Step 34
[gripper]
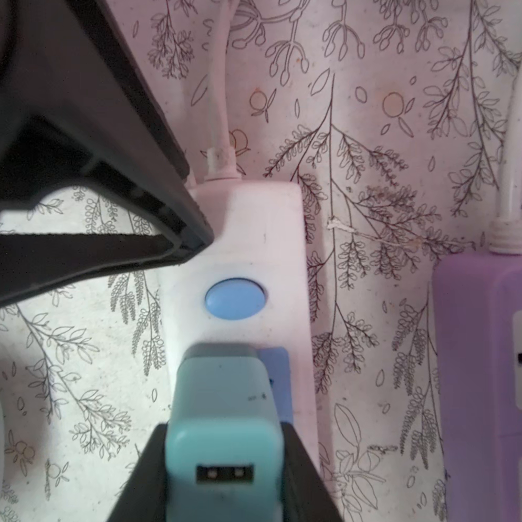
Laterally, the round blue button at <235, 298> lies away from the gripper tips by 0.2 inches to the right.
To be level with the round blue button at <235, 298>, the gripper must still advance 1.3 inches.
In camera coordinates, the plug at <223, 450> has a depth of 3.0 inches.
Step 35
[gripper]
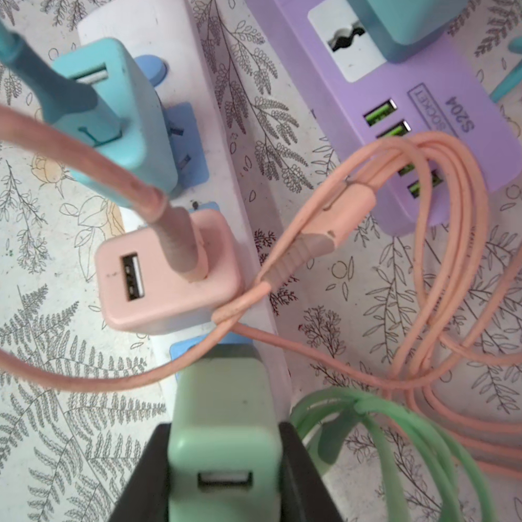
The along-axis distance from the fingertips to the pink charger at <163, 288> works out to 0.8 inches.
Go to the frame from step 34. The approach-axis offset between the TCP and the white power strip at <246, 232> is 1.7 inches.
